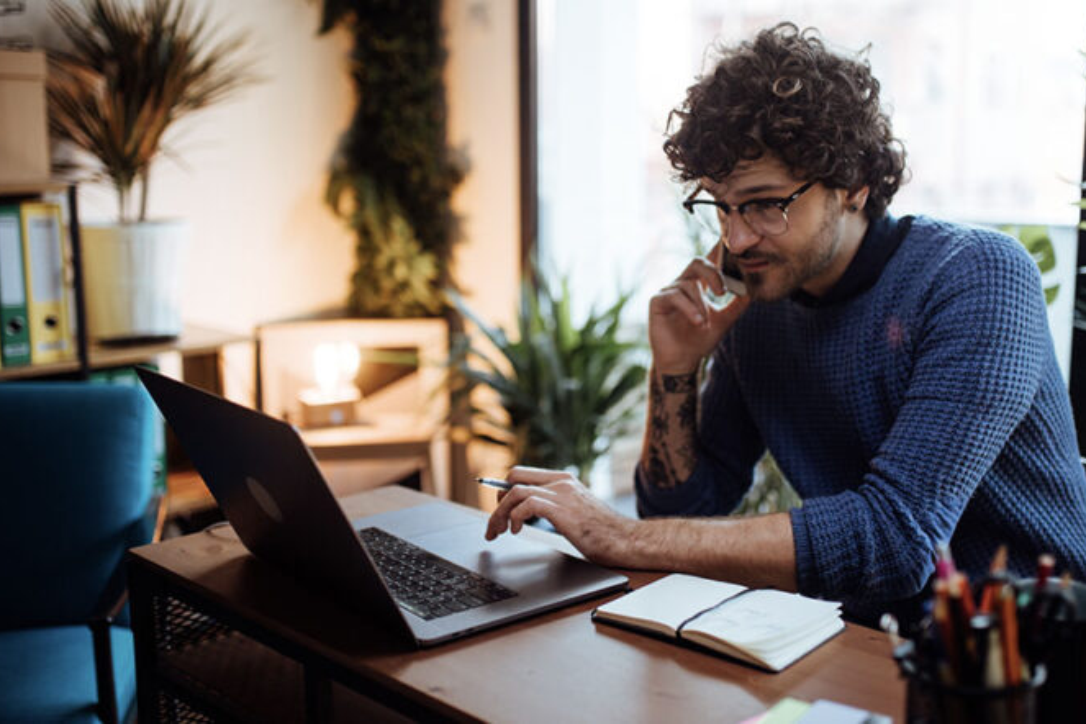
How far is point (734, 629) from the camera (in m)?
1.19
